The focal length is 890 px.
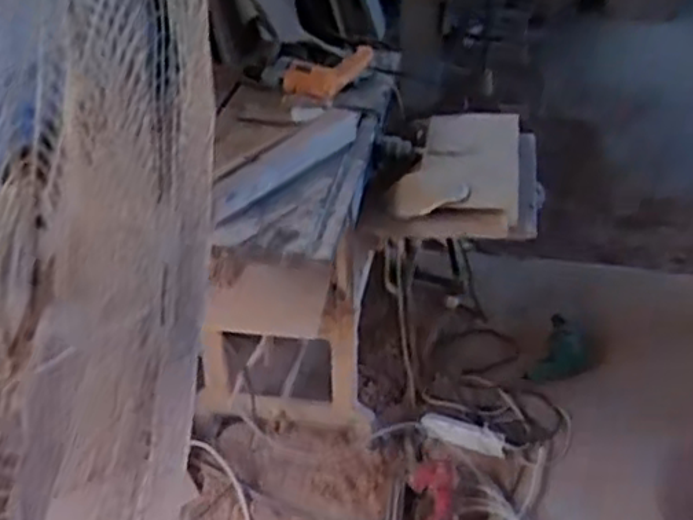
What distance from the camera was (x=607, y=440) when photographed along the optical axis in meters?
1.935

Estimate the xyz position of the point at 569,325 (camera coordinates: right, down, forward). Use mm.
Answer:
(555, 162, 2187)

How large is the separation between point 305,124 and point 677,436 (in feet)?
3.476

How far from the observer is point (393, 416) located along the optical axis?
1.941 m

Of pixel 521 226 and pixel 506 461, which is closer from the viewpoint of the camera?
pixel 521 226

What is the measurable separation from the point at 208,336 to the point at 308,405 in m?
0.341

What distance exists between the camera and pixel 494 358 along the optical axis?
6.983 ft

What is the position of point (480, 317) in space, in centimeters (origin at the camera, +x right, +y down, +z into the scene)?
(33.5, 14.3, 221.1)

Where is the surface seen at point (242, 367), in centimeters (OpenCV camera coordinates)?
(-20.7, 21.5, 178.4)

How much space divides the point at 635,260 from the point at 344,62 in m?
1.192

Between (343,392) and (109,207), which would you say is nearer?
(109,207)

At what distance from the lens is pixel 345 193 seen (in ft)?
4.903

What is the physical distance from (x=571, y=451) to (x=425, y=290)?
1.791 ft

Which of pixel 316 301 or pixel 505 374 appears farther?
pixel 505 374

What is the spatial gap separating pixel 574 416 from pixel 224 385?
30.46 inches

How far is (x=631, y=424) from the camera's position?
193.7cm

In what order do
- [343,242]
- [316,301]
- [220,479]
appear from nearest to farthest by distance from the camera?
[343,242] → [316,301] → [220,479]

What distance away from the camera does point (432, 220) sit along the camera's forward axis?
5.095 ft

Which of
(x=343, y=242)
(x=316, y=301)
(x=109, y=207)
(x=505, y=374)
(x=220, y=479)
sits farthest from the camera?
(x=505, y=374)

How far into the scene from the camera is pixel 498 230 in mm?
1538

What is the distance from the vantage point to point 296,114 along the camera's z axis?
168.1 cm

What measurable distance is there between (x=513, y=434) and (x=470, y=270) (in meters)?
0.487

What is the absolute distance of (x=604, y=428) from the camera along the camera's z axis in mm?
1940
